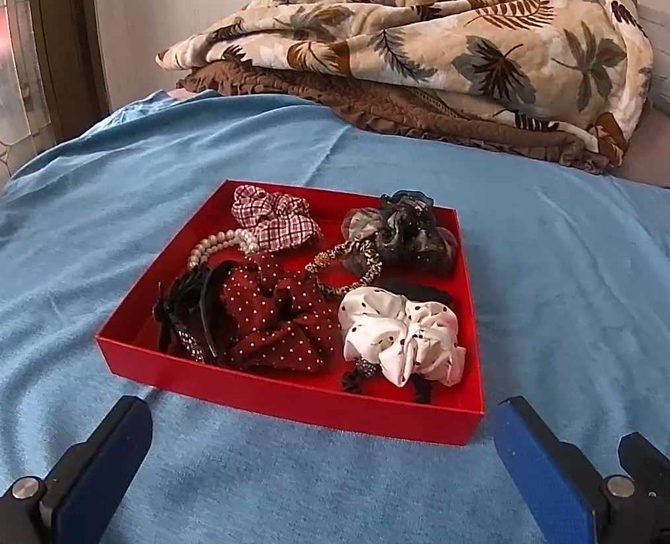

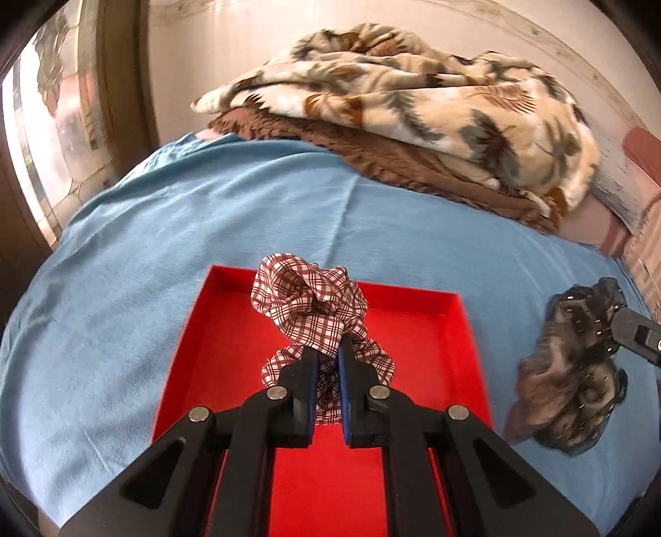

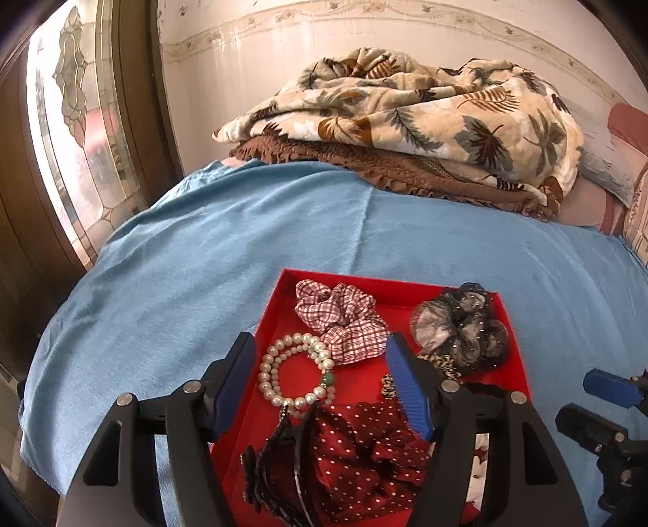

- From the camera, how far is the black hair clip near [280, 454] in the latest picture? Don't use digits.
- Eleven centimetres
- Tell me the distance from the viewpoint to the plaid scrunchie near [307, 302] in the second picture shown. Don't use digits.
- Eleven centimetres
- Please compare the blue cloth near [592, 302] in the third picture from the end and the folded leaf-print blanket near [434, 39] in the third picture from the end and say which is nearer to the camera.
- The blue cloth
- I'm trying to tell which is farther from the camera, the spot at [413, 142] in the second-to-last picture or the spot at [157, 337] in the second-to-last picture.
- The spot at [413, 142] in the second-to-last picture
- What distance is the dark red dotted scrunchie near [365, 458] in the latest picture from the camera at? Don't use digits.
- Twelve centimetres
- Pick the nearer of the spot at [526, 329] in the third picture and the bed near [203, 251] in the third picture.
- The spot at [526, 329] in the third picture
